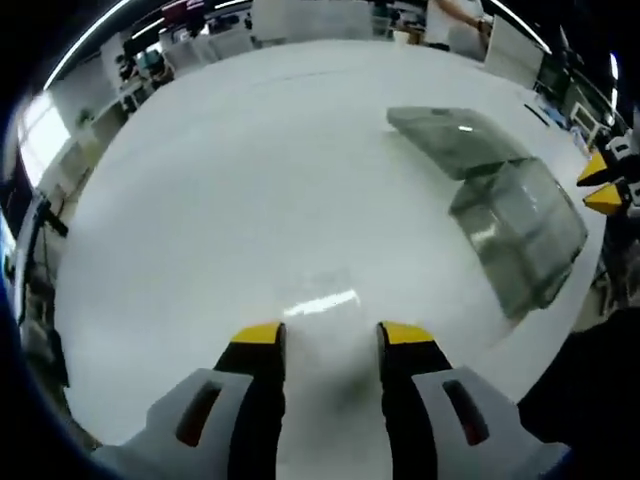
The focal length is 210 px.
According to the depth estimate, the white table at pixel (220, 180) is 19.6 cm from the camera.
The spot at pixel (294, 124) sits 24.1 cm from the camera.
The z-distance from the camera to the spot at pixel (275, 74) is 37.0 cm.
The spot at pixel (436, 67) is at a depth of 44.8 cm.
